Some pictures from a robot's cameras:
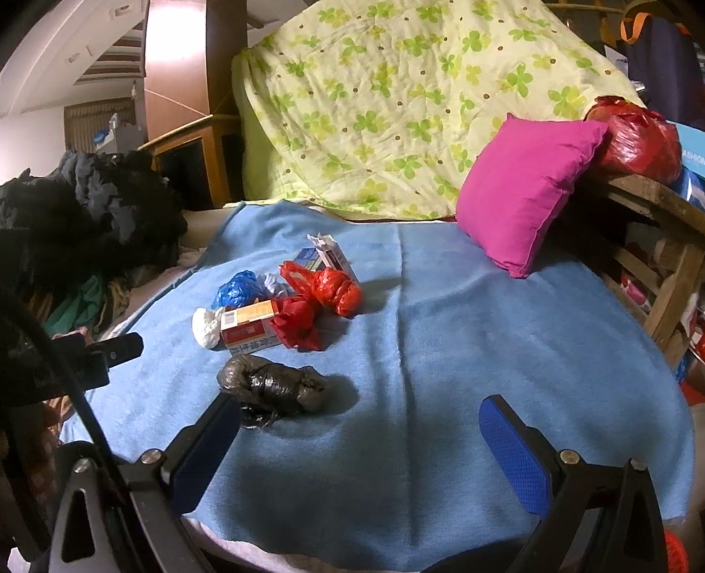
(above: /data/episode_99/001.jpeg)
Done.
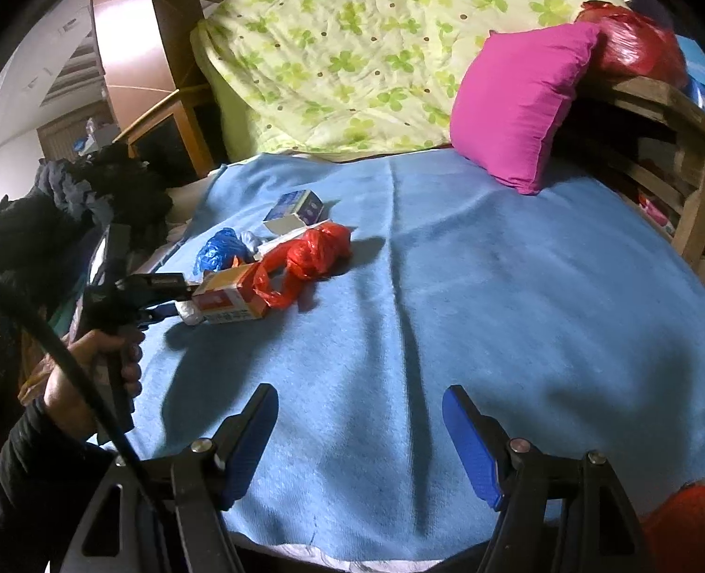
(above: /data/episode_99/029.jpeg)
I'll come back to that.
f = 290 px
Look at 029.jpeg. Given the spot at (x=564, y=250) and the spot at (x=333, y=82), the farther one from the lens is the spot at (x=333, y=82).
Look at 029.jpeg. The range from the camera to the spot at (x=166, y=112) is 0.762 meters.
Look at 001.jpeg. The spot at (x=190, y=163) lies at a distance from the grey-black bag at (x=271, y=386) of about 1.096 meters.
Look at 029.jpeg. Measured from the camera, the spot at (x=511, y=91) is 0.347 meters away.
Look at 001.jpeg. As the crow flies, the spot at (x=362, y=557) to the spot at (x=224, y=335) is 0.293 meters.
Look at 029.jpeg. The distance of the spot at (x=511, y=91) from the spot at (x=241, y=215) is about 0.598 meters.
